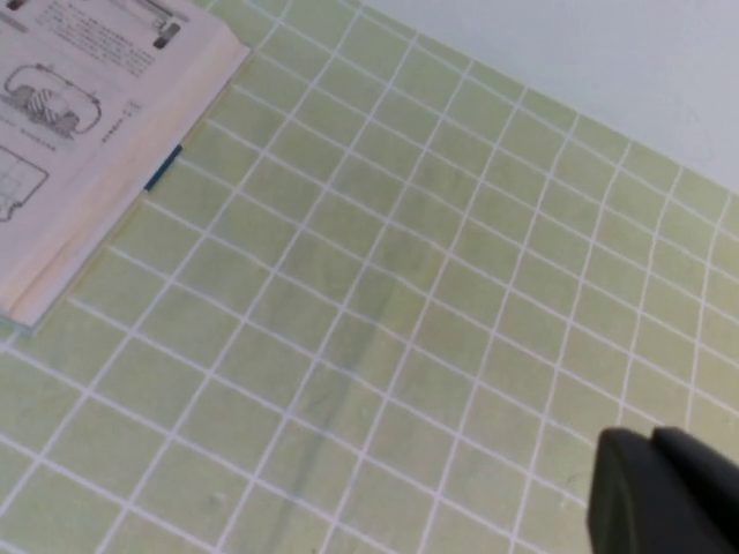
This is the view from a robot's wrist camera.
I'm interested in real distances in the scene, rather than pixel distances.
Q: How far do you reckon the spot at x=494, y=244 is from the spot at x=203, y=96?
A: approximately 22.5 cm
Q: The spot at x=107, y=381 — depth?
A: approximately 36.8 cm
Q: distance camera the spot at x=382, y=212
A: approximately 48.2 cm
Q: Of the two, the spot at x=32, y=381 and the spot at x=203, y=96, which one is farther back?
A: the spot at x=203, y=96
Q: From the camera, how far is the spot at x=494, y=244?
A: approximately 50.0 cm
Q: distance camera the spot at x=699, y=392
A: approximately 49.4 cm
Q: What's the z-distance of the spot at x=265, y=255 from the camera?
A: approximately 43.5 cm
